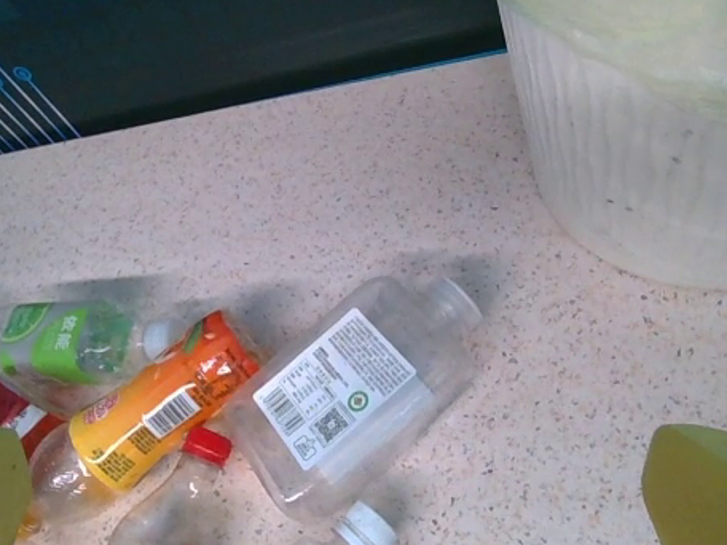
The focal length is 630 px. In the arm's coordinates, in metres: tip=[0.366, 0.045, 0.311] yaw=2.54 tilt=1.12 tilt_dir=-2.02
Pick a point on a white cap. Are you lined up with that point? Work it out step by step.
White cap: at (362, 526)
Spot straight below the gripper: below the image
Error right in the image: about -0.068 m
Error up in the image: about 0.042 m
Image right, in the arm's axes = (cos(yaw), sin(yaw)) = (cos(2.54), sin(2.54)) = (-0.824, 0.566)
Image up, in the arm's axes = (-sin(yaw), cos(yaw)) = (-0.566, -0.824)
Move = error right * image right + error up * image up = -0.068 * (-0.824, 0.566) + 0.042 * (-0.566, -0.824) = (0.032, -0.073) m
New position = tip + move = (0.366, 0.045) + (0.032, -0.073) = (0.398, -0.028) m
Distance to move = sqrt(0.032^2 + (-0.073)^2) = 0.080 m
Lined up (within 0.02 m)? 0.080 >= 0.02, so no
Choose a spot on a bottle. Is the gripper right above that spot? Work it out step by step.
Bottle: at (319, 423)
Spot straight below the gripper: below the image
Error right in the image: about -0.086 m
Error up in the image: about 0.095 m
Image right, in the arm's axes = (cos(yaw), sin(yaw)) = (cos(2.54), sin(2.54)) = (-0.824, 0.566)
Image up, in the arm's axes = (-sin(yaw), cos(yaw)) = (-0.566, -0.824)
Move = error right * image right + error up * image up = -0.086 * (-0.824, 0.566) + 0.095 * (-0.566, -0.824) = (0.017, -0.127) m
New position = tip + move = (0.366, 0.045) + (0.017, -0.127) = (0.383, -0.082) m
Distance to move = sqrt(0.017^2 + (-0.127)^2) = 0.128 m
Lined up (within 0.02 m)? 0.128 >= 0.02, so no
